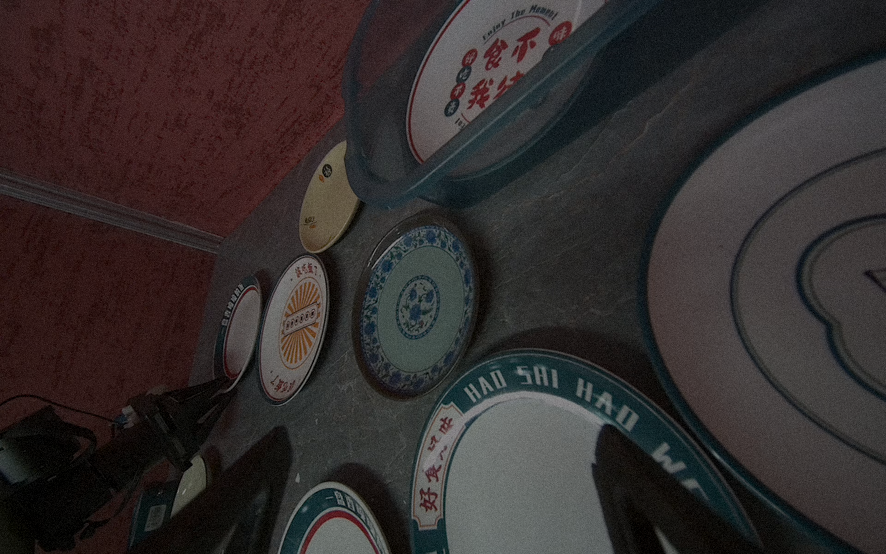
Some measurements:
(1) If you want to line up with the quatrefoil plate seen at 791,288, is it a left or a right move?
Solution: right
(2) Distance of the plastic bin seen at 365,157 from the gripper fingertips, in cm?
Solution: 21.3
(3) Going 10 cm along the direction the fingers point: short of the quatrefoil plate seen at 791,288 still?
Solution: no
